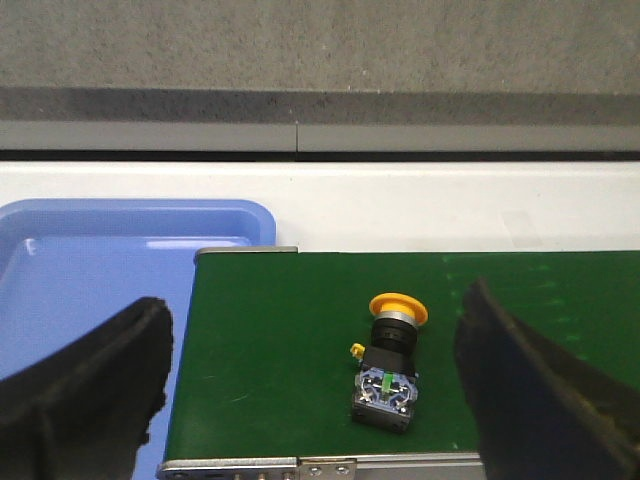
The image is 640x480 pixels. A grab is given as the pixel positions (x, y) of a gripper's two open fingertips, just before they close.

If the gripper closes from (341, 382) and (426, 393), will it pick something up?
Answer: Yes

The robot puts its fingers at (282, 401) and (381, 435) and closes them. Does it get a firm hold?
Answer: No

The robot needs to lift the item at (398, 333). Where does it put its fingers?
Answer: [[330, 349], [439, 394]]

